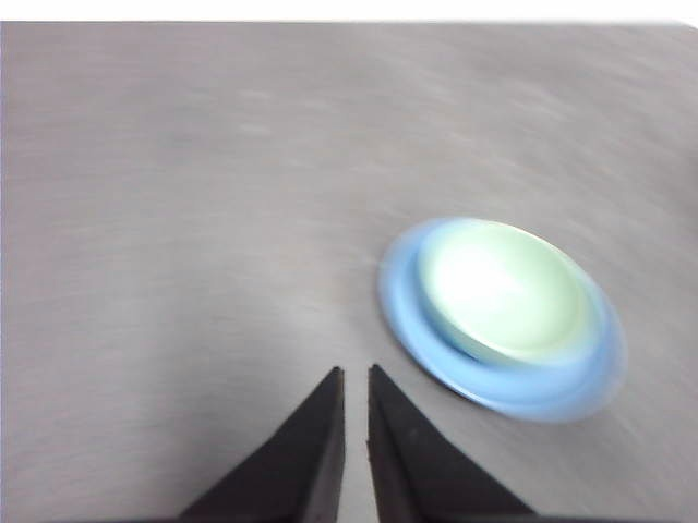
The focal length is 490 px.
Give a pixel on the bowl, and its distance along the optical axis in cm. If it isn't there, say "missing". x=507, y=288, 45 cm
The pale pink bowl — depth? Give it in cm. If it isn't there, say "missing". missing
